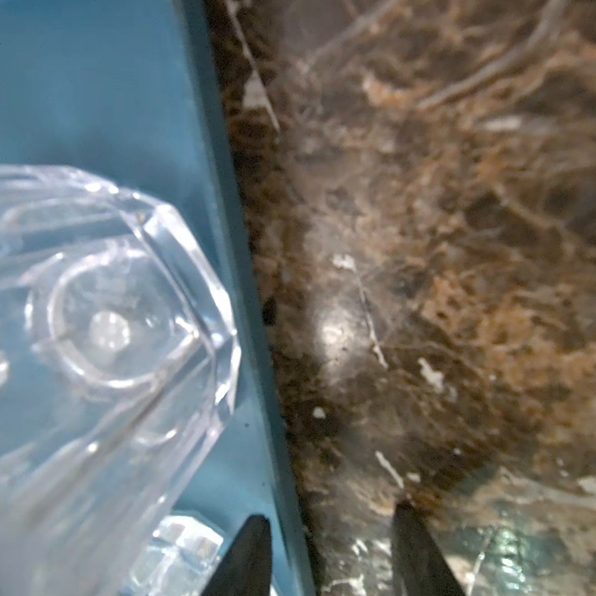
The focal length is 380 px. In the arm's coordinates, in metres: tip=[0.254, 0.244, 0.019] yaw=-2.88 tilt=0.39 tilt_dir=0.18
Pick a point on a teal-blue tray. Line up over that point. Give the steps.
Teal-blue tray: at (70, 74)
Where the gripper would land: (340, 506)
Error right in the image: about -0.051 m
Error up in the image: about 0.093 m
Image right, in the arm's axes = (cos(yaw), sin(yaw)) = (cos(-2.88), sin(-2.88)) = (-0.966, -0.259)
Image up, in the arm's axes = (-sin(yaw), cos(yaw)) = (0.259, -0.966)
Move = error right * image right + error up * image up = -0.051 * (-0.966, -0.259) + 0.093 * (0.259, -0.966) = (0.073, -0.077) m
Target = tip + move = (0.254, 0.244) + (0.073, -0.077) = (0.327, 0.167) m
Distance to move = sqrt(0.073^2 + (-0.077)^2) = 0.106 m
Already lined up (within 0.02 m)? 0.106 >= 0.02, so no
